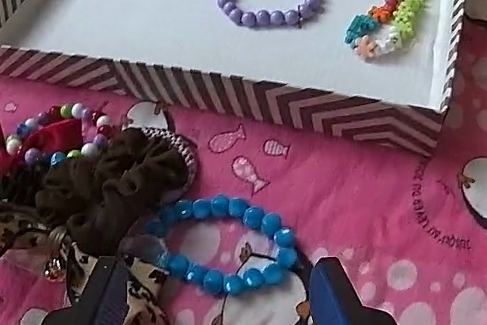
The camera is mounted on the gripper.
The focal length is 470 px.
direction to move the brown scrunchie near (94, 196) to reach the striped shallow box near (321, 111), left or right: right
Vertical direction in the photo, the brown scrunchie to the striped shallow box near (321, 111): up.
